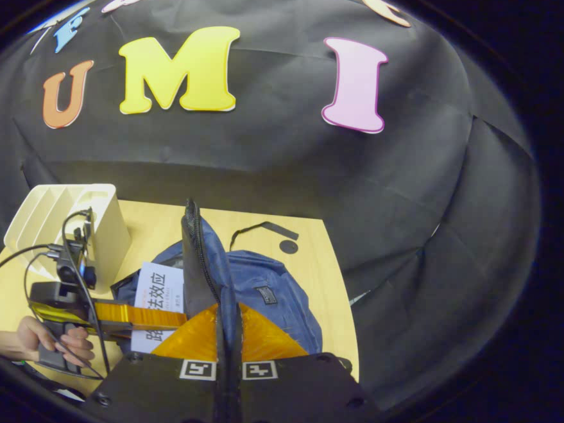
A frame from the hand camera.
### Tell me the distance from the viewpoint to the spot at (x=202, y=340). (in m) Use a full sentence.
Looking through the camera, the spot at (x=202, y=340) is about 0.080 m away.

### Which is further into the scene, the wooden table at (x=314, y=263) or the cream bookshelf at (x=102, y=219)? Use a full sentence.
In this photo, of the wooden table at (x=314, y=263) and the cream bookshelf at (x=102, y=219), the more distant one is the wooden table.

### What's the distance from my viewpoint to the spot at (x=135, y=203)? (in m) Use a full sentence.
The range from the camera to the spot at (x=135, y=203) is 0.644 m.

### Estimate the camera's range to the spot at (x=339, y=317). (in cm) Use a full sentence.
The depth of the spot at (x=339, y=317) is 46.6 cm.

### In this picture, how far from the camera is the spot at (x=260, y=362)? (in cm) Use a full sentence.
The distance between the lens and the spot at (x=260, y=362) is 6.3 cm.

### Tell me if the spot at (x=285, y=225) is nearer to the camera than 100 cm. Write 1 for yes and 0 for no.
1

